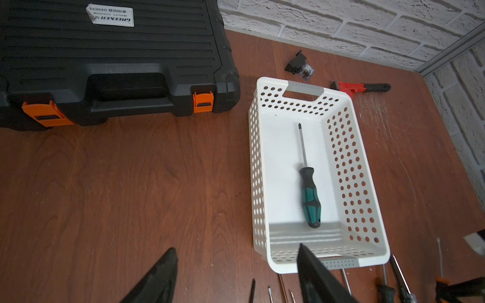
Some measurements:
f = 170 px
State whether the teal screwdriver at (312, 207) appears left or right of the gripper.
right

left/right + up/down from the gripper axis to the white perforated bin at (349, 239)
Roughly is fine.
22 cm right, 19 cm down

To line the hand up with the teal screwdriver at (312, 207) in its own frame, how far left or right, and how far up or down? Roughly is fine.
14 cm right, 14 cm down

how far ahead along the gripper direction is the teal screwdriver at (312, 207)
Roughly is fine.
approx. 18 cm

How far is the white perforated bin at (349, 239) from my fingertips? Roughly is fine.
approx. 33 cm

